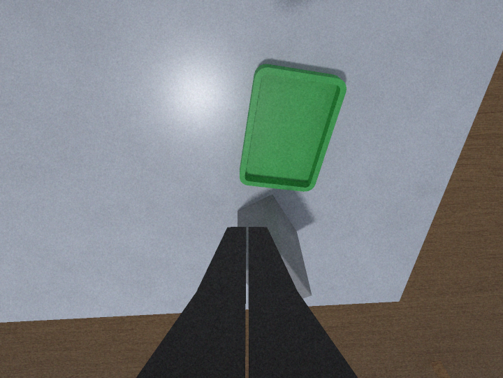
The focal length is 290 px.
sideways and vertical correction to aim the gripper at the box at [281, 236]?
right 3.3 centimeters, down 10.1 centimeters
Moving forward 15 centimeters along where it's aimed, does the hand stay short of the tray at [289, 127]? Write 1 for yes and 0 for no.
1
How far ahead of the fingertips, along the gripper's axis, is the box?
14.5 centimeters
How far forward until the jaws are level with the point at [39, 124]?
18.6 centimeters
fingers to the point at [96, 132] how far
23.8 centimeters
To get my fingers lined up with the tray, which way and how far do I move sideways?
right 4.1 centimeters
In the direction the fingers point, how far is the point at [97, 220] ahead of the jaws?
20.7 centimeters
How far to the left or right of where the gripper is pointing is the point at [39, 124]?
left 19.5 centimeters
